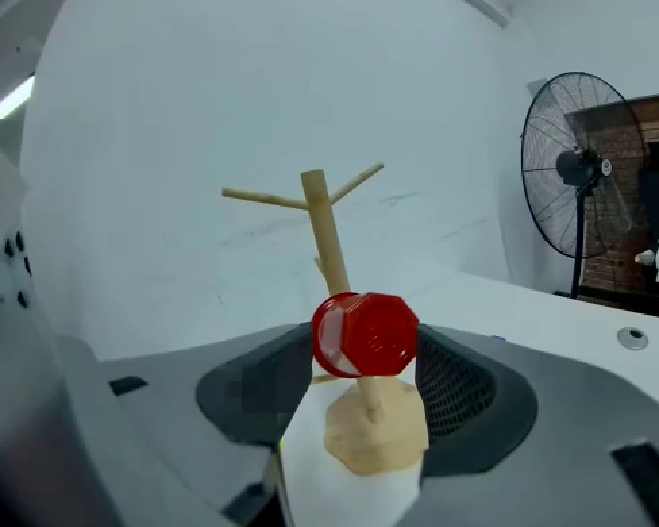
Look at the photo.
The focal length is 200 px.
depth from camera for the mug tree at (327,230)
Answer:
Around 17.9 centimetres.
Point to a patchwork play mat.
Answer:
I can't find the patchwork play mat in this picture.
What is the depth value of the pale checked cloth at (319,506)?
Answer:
I can't see the pale checked cloth here.
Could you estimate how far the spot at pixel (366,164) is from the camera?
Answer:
Looks like 45.4 centimetres.
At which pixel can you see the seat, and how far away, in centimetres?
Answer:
I can't find the seat in this picture.
